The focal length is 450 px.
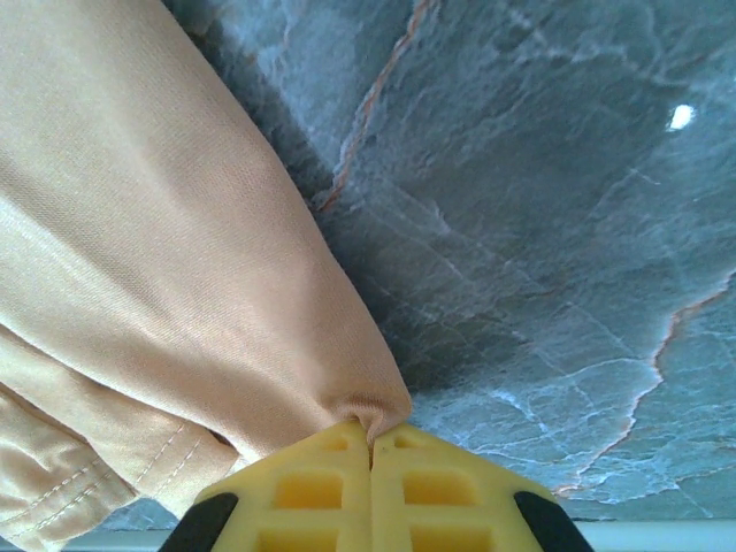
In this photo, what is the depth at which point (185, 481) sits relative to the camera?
135 mm

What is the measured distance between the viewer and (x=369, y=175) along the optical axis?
0.071 metres

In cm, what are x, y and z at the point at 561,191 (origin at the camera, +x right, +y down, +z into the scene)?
(2.8, -1.2, 6.6)

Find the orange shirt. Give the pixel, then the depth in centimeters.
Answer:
[174, 265], 8.8 centimeters

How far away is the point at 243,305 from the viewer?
89 millimetres

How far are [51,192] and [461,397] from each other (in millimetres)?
92

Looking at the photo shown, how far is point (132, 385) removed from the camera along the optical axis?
0.111 meters

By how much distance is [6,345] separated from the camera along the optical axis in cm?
11.8

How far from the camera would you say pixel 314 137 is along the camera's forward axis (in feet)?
0.226

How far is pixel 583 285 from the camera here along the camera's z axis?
0.075 m

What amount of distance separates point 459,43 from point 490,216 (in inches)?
1.02

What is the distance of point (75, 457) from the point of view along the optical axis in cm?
15.1

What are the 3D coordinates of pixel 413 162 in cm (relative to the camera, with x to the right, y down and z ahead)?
(0.6, -1.7, 6.8)

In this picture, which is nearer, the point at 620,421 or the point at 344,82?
the point at 344,82

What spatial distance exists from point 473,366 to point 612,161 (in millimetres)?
48

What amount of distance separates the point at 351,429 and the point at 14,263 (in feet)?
0.265

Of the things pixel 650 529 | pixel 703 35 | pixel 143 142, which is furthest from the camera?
pixel 650 529

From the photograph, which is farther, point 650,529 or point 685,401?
point 650,529
